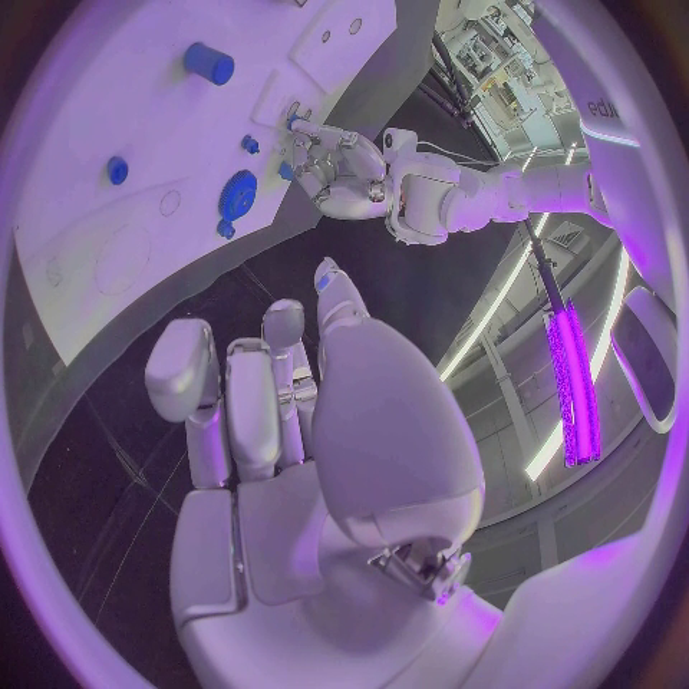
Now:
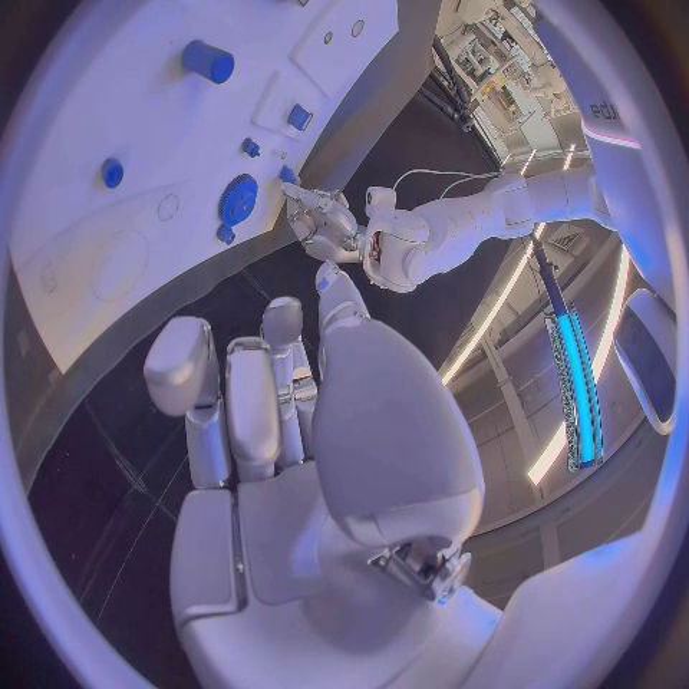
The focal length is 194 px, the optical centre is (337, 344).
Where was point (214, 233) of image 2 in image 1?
[215, 228]
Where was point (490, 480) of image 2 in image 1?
[488, 476]
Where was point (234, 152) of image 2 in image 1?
[234, 149]
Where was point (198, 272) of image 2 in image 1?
[199, 266]
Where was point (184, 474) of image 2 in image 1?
[185, 468]
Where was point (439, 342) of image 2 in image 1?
[438, 338]
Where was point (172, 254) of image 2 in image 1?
[174, 249]
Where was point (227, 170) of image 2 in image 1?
[227, 166]
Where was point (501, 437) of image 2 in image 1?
[500, 433]
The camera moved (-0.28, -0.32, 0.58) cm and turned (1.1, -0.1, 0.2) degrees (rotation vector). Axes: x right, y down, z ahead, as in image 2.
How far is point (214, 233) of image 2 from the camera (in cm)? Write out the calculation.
In image 1: (215, 228)
Lens distortion: too large to triangulate
Depth by eye ≈ 21.6 cm
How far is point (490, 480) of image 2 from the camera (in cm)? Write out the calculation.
In image 1: (488, 476)
Lens distortion: too large to triangulate
Depth by eye ≈ 194.7 cm
